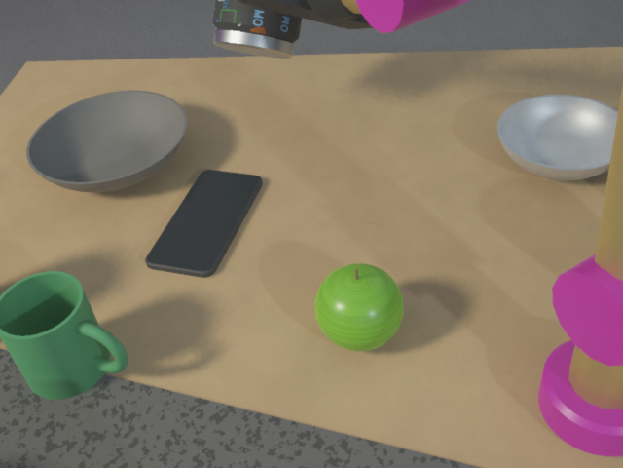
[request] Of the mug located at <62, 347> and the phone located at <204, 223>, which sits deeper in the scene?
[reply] the phone
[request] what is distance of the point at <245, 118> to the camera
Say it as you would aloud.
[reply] eight hundred sixty-three millimetres
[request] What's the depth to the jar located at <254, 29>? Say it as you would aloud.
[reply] seven hundred five millimetres
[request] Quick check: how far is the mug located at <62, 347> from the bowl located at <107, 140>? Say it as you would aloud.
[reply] three hundred fifty-nine millimetres
